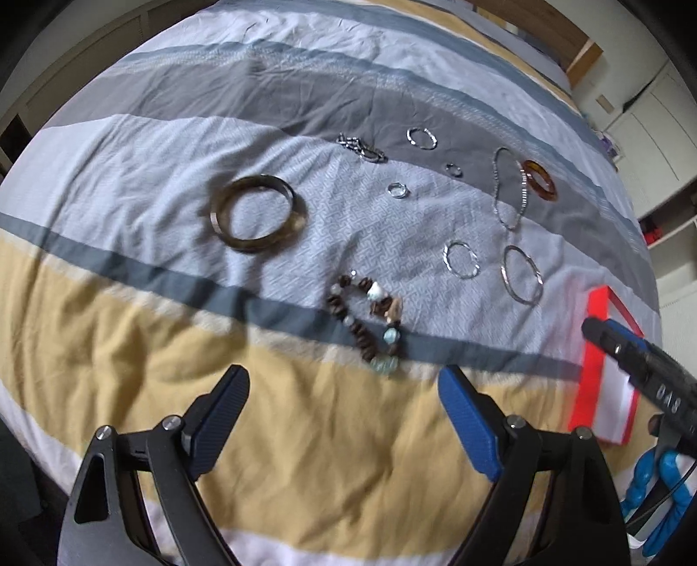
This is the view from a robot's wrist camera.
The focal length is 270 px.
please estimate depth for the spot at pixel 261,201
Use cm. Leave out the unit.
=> 21.2
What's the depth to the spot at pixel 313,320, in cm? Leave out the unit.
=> 19.1
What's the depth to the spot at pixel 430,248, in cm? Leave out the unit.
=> 23.1
